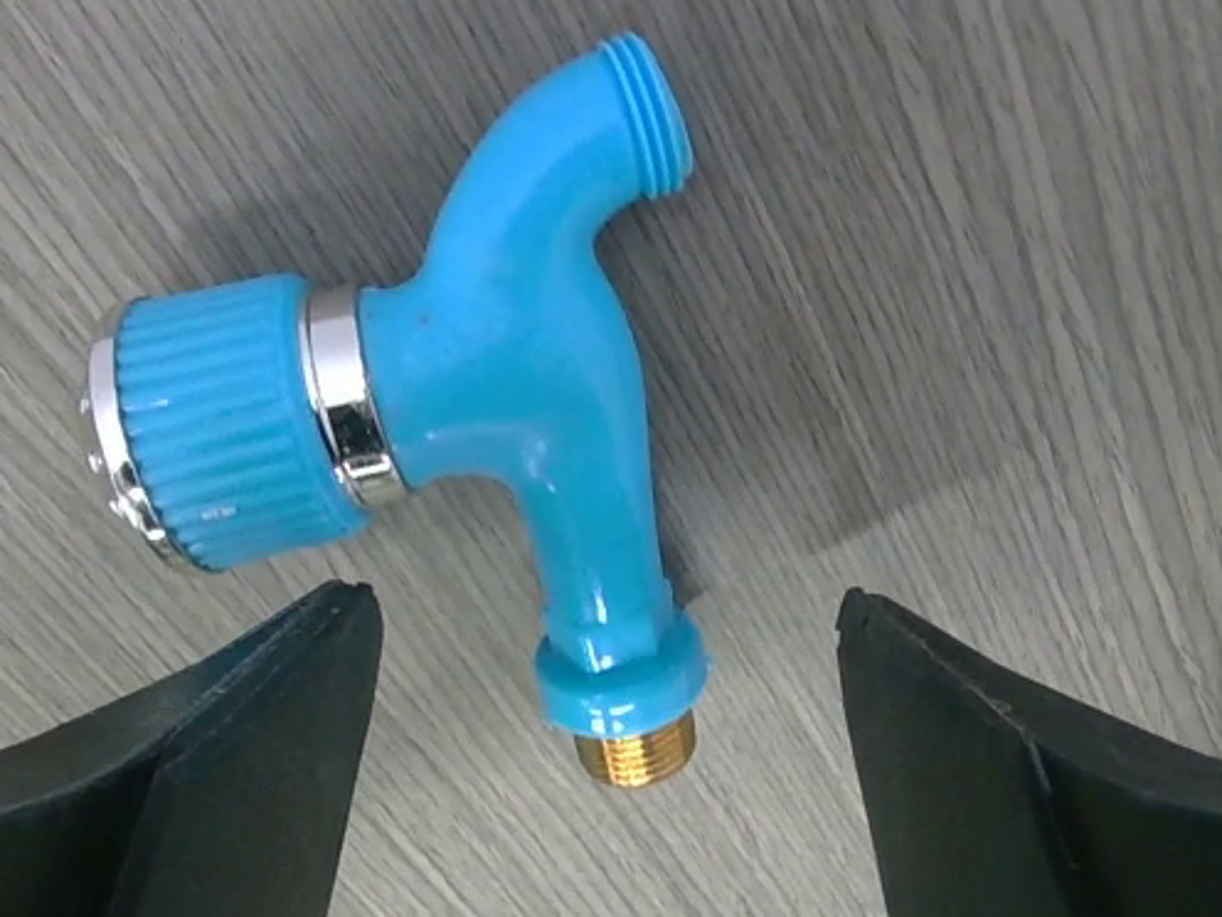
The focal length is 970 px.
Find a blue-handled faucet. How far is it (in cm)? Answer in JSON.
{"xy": [267, 407], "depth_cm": 11.7}
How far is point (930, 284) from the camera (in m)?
0.145
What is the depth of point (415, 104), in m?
0.135
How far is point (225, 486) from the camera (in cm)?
11.8
